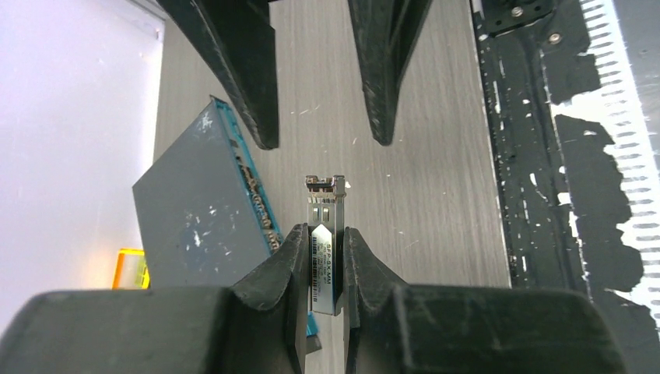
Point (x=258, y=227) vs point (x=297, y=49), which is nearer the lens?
Closer: point (x=258, y=227)
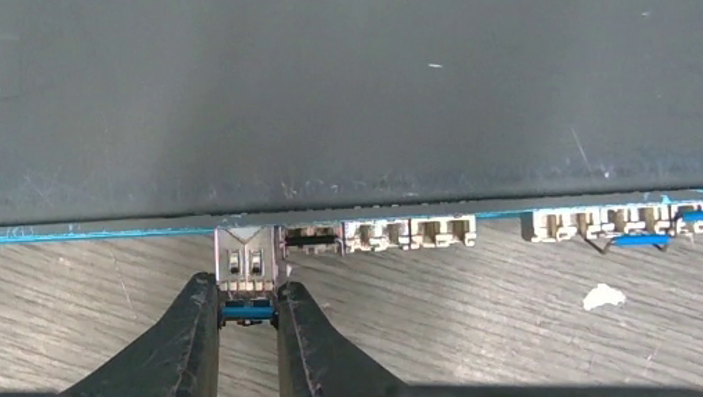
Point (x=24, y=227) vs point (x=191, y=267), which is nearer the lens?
Closer: point (x=24, y=227)
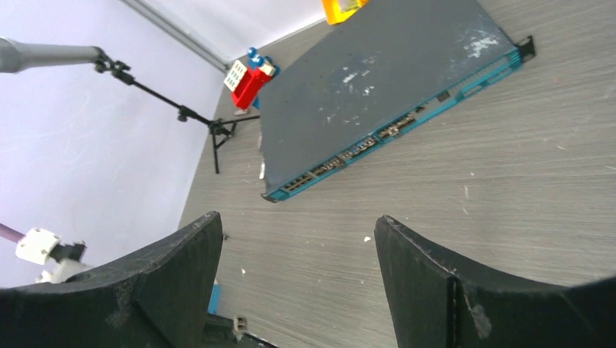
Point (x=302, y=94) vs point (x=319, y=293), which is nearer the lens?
Closer: point (x=319, y=293)
